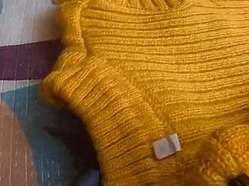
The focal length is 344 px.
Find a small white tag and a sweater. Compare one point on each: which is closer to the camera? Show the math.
Small white tag: pixel (167, 147), depth ≈ 16.1 cm
Sweater: pixel (189, 56), depth ≈ 23.4 cm
Depths: 16.1 < 23.4
Closer to the camera: small white tag
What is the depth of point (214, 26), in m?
0.257
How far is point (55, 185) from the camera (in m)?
0.165
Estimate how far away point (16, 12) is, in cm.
26.2
